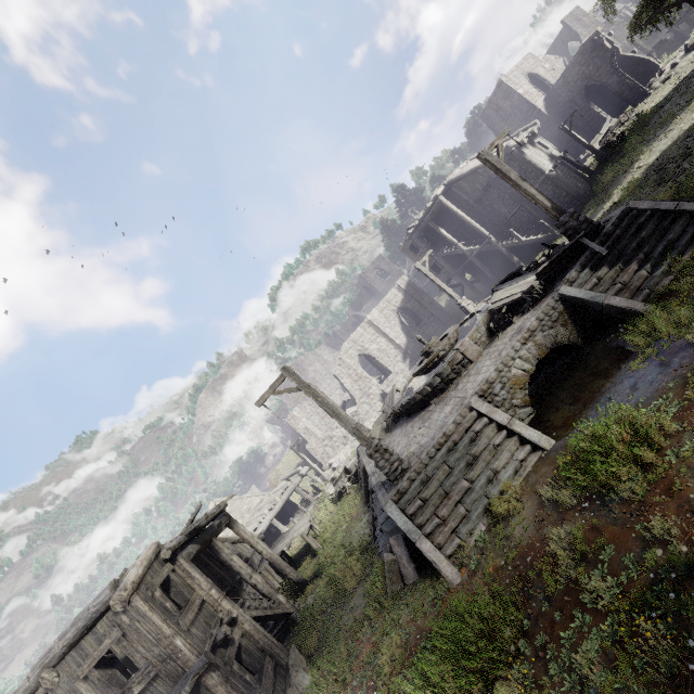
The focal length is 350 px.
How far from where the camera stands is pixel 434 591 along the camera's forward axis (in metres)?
7.79

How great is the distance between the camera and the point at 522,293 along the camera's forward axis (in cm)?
1186

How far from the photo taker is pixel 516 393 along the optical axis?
9.83 meters

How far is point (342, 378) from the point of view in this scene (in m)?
36.1

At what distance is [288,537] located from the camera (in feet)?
61.4

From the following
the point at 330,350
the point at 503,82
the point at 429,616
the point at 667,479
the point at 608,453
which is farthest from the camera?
the point at 330,350

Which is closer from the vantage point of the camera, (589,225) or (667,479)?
(667,479)

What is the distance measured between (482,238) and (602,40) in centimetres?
1778

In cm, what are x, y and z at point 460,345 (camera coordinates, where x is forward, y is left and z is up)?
(1285, -420, 6)

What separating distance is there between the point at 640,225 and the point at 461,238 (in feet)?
73.2

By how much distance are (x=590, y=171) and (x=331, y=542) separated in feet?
105

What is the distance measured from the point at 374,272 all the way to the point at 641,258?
5510cm

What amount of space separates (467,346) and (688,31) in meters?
45.1

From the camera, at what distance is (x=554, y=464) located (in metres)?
7.48

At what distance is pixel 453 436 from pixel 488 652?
15.0 feet

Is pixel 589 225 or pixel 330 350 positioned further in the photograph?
pixel 330 350

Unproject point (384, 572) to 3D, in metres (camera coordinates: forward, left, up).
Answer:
(9.55, -1.03, -6.19)

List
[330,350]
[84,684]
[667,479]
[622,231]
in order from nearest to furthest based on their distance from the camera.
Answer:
[667,479] → [84,684] → [622,231] → [330,350]

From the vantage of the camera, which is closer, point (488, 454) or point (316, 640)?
point (488, 454)

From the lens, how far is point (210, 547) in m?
13.0

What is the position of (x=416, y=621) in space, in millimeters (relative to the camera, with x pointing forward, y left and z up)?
(7508, -1513, -5948)

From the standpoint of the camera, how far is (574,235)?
11.6m

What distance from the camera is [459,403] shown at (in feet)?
35.1
